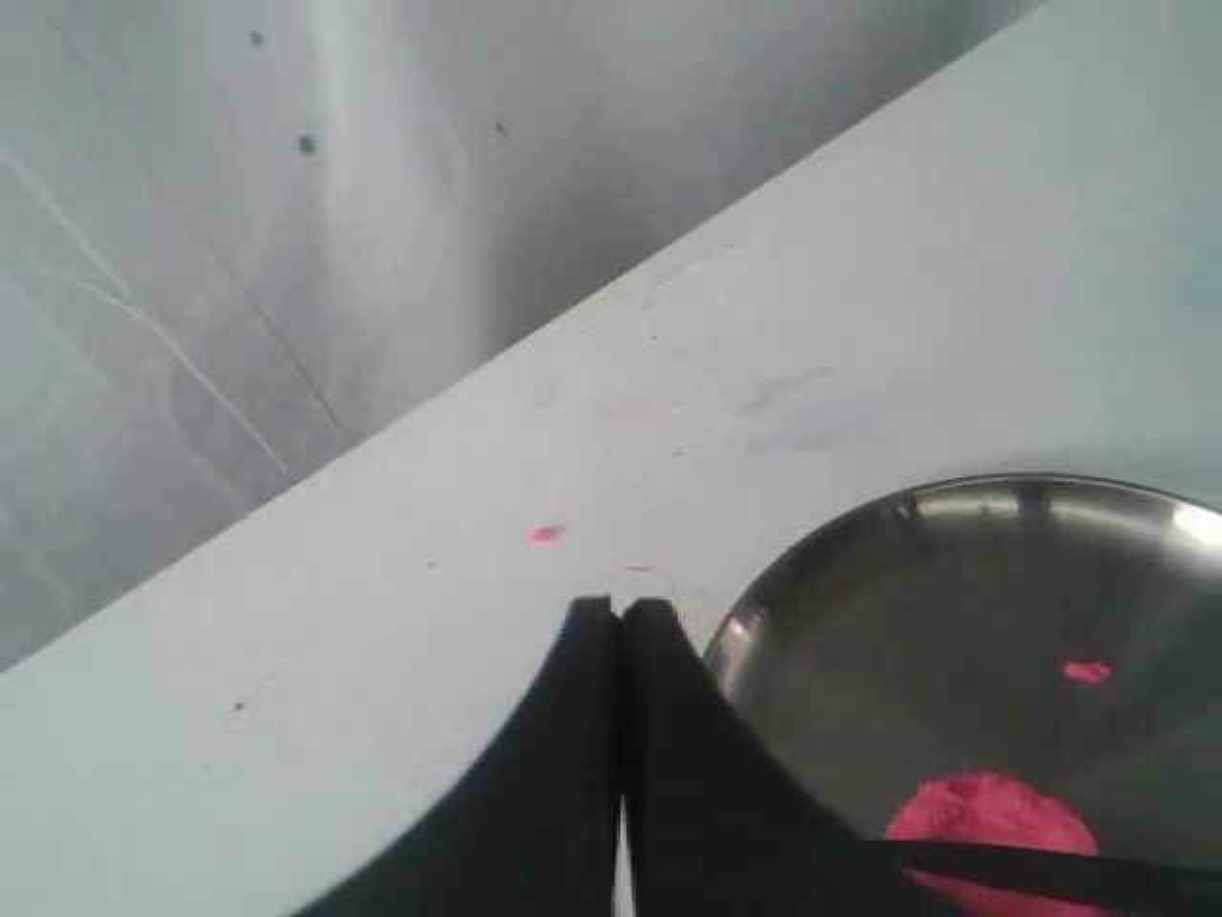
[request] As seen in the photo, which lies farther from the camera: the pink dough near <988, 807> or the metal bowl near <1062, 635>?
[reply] the metal bowl
